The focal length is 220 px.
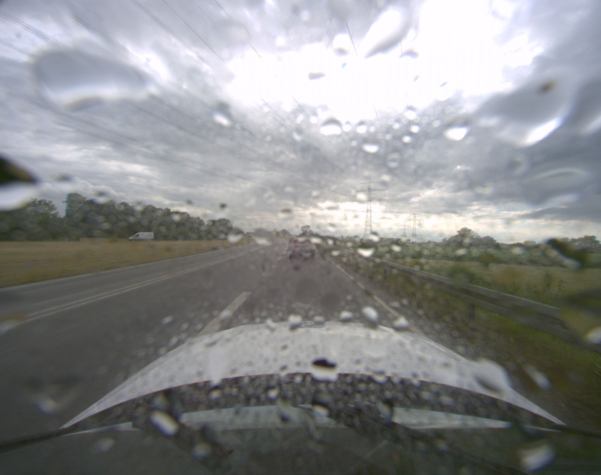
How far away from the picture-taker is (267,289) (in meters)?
6.64

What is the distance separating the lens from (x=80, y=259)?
17032mm

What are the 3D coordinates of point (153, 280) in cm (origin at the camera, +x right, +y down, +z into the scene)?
(-568, 164, 846)

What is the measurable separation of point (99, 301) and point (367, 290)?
278 inches

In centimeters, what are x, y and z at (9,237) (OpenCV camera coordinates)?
(-6868, 34, 5227)

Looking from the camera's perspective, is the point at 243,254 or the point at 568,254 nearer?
the point at 243,254

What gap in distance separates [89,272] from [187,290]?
314 inches

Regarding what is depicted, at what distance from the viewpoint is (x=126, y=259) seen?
17.4 metres

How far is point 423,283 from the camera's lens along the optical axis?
5.09 metres

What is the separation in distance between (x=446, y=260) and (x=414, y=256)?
8.93 m

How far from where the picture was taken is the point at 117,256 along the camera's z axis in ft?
64.4

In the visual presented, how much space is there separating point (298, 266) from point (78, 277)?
9.56 metres

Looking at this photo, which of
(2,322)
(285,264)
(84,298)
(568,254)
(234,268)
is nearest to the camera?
(2,322)

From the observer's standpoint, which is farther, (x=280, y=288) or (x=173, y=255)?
(x=173, y=255)

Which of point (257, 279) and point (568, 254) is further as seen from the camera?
point (568, 254)

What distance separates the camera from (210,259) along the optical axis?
642 inches

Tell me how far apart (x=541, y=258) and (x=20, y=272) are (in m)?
67.4

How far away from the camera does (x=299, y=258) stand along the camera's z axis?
45.3 ft

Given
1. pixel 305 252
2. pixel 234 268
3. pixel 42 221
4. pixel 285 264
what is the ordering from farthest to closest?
pixel 42 221
pixel 305 252
pixel 285 264
pixel 234 268

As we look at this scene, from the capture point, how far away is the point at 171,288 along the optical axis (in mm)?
6939

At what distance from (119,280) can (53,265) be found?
980 centimetres

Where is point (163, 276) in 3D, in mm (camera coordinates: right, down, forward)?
(-5806, 1645, 9237)

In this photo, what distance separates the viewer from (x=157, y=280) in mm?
8232
